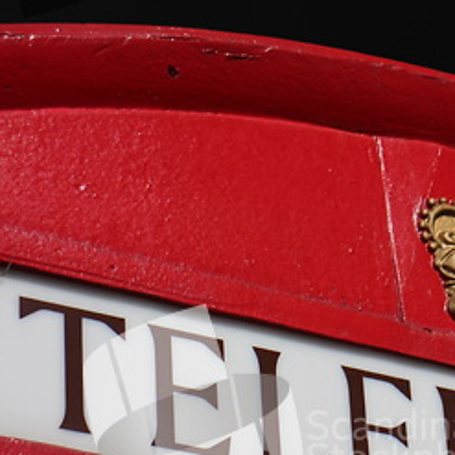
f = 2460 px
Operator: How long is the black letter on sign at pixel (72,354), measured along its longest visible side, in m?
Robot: About 0.068m.
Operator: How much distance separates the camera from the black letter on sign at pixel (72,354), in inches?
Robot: About 51.8in.
